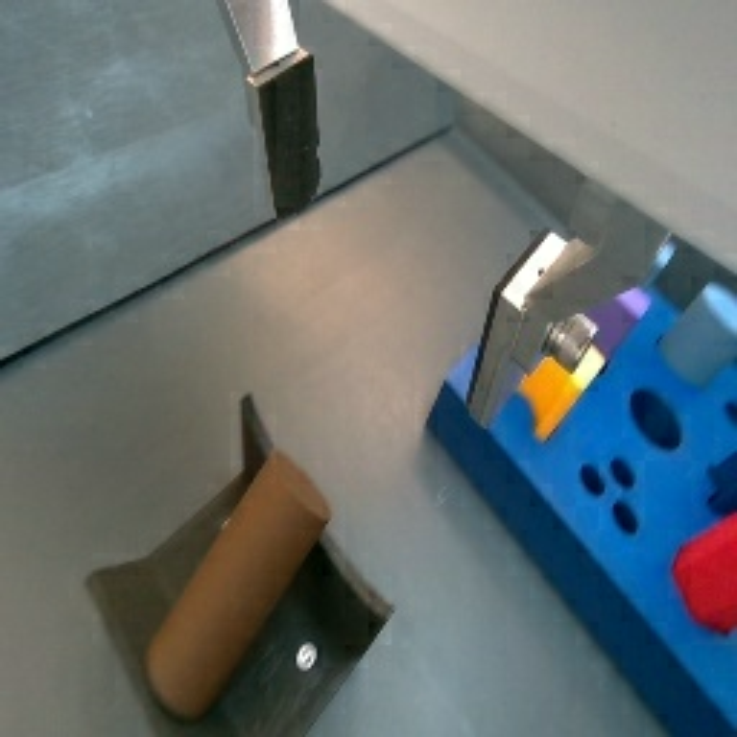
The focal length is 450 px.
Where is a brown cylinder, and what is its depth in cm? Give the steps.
Location: (266, 539)
Edges: (199, 565), (269, 610)
Size in pixels = √((269 − 199)² + (610 − 565)²) = 83 px
Physical size ≈ 3.9 cm
Depth = focal length × physical size ÷ size in pixels = 450 × 3.9 ÷ 83 = 21.1 cm
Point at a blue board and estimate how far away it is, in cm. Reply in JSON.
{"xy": [606, 508], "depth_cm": 29.9}
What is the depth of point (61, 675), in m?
0.244
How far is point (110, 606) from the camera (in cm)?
23.1
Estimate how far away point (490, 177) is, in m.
0.542
